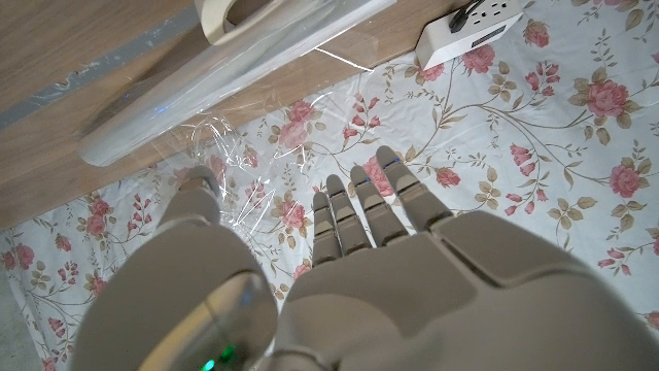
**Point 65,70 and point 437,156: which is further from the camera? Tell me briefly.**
Measured from the camera, the farther of point 65,70 and point 437,156 is point 437,156.

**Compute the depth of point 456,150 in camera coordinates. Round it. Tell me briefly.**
From where the picture was taken, point 456,150 is about 42 centimetres away.

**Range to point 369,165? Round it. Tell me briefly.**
Seen from the camera, point 369,165 lies at a depth of 45 centimetres.

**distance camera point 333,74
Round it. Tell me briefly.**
Point 333,74 lies at roughly 43 centimetres from the camera.

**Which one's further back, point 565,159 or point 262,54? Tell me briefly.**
When point 565,159 and point 262,54 are compared by camera distance, the farther is point 565,159.

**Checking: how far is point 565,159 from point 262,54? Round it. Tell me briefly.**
The estimated distance from point 262,54 to point 565,159 is 50 centimetres.

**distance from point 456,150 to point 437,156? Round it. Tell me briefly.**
A string stretched from point 456,150 to point 437,156 would measure 3 centimetres.

